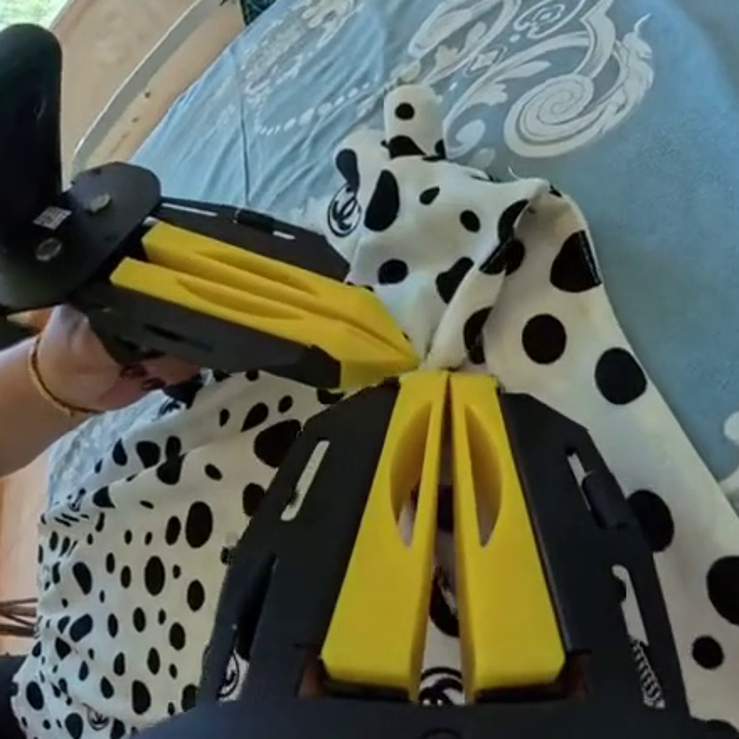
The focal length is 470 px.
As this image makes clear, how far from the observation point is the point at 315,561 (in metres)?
0.073

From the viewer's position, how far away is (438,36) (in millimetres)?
318

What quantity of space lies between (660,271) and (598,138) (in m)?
0.084

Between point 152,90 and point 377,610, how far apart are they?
10.804ft

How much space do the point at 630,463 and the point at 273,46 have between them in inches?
26.19

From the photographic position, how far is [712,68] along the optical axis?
0.542 feet

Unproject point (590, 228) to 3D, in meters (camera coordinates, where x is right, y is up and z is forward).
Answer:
(0.094, 0.063, 0.186)

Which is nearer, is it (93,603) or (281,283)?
(281,283)

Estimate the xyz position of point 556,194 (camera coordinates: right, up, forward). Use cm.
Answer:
(8.1, 7.9, 19.1)

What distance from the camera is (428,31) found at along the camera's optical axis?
0.331m

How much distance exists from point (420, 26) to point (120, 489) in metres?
0.447

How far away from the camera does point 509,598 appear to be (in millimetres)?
65

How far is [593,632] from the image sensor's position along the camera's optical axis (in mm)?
57

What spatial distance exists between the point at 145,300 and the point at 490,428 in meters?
0.117

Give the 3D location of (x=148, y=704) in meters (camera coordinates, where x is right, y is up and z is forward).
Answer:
(-0.165, -0.231, 0.267)

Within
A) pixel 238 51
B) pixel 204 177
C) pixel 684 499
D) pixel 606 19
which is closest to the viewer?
pixel 684 499

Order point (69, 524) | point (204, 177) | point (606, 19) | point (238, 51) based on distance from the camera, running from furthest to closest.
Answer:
point (238, 51) → point (204, 177) → point (69, 524) → point (606, 19)

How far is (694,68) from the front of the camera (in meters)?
0.173

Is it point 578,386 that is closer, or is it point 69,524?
point 578,386

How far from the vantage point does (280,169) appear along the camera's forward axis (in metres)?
0.384

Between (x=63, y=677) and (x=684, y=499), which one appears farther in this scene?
(x=63, y=677)

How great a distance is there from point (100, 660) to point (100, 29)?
10.378 feet

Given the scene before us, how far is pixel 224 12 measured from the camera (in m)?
2.237
